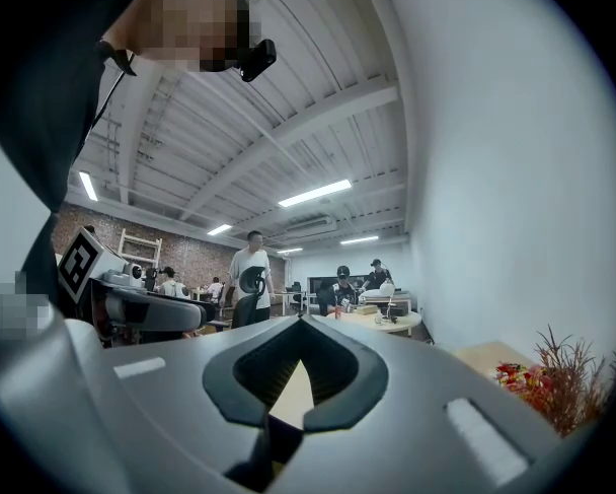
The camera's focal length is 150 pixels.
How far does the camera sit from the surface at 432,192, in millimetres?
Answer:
1558
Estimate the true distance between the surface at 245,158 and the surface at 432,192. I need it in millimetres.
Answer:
2578
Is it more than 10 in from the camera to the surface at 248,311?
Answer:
Yes
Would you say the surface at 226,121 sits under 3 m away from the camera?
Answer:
Yes
